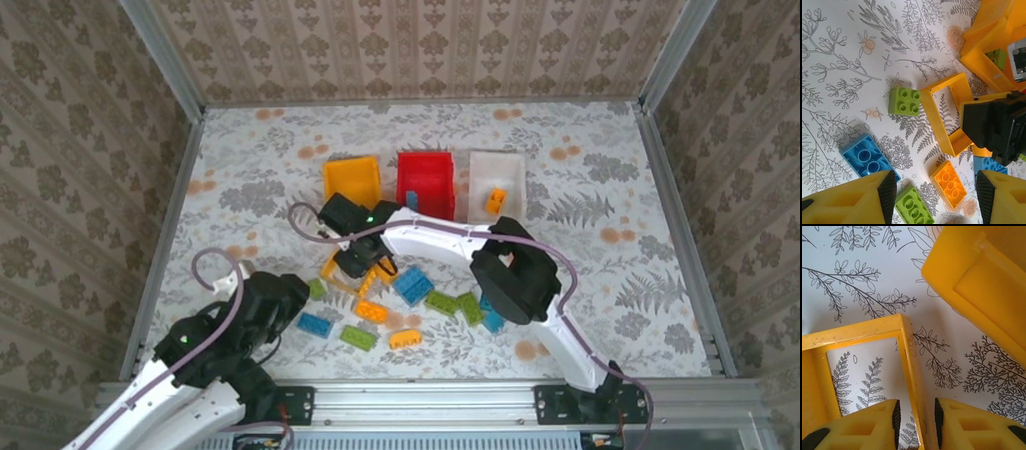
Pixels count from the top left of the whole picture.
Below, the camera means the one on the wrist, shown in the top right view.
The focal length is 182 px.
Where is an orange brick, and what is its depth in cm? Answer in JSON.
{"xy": [949, 179], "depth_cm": 25.4}
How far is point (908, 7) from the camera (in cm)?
23.4
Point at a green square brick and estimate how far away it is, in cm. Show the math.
Pixel: (904, 101)
Edge pixels: (889, 100), (920, 102)
Size in the image = sqrt((920 - 889)**2 + (102 - 100)**2) = 31 px
Physical size ~ 3.7 cm
Distance from the camera = focal length * physical size / size in the image = 182 * 3.7 / 31 = 21.7 cm
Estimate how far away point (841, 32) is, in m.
0.189
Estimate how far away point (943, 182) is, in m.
0.249
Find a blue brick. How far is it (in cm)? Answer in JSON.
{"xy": [864, 157], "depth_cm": 18.4}
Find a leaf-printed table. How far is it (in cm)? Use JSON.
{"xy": [829, 51], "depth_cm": 18.3}
